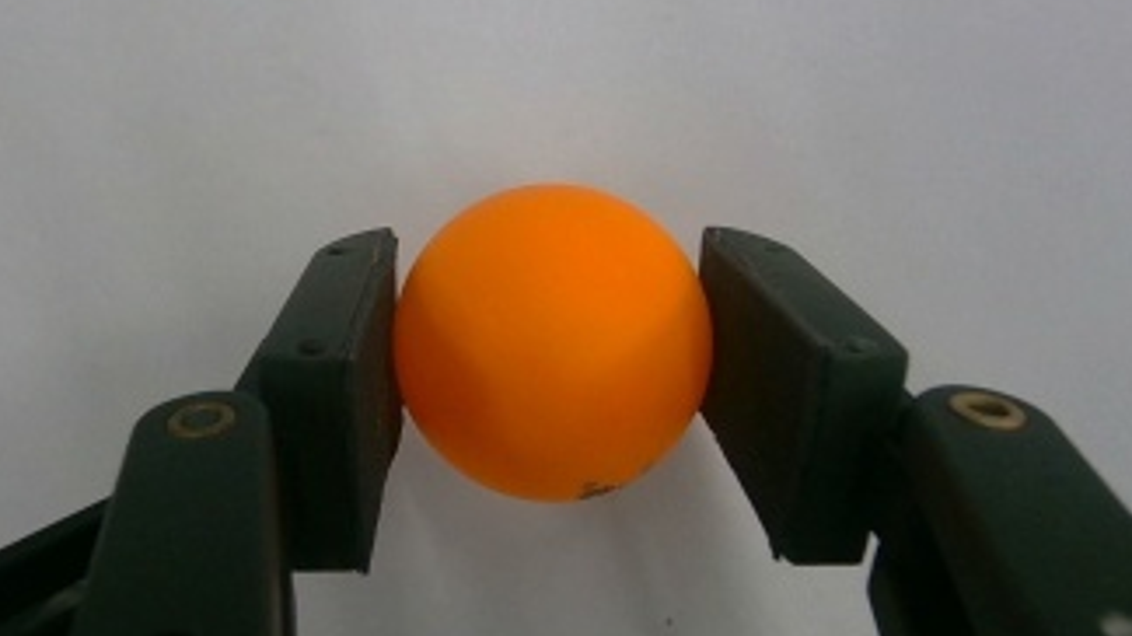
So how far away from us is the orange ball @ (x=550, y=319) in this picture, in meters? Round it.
0.09 m
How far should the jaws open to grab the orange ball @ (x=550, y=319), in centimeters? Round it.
4 cm
